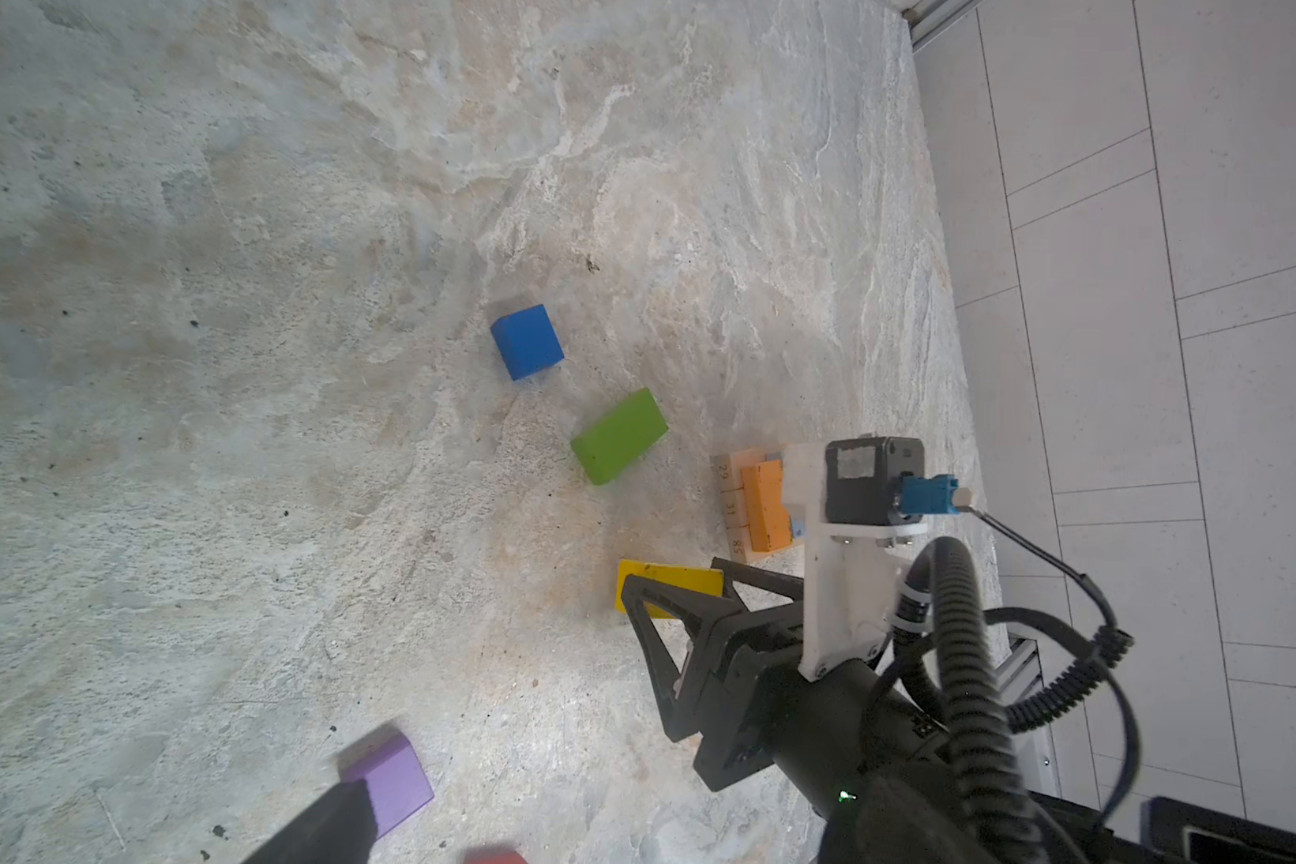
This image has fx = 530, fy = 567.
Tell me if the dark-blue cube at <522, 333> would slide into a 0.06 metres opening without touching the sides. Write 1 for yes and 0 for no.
1

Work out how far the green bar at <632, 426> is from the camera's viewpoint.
About 32.5 centimetres

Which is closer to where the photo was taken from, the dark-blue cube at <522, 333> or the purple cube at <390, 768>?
The purple cube

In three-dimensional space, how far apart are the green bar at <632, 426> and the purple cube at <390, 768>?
About 20.9 centimetres

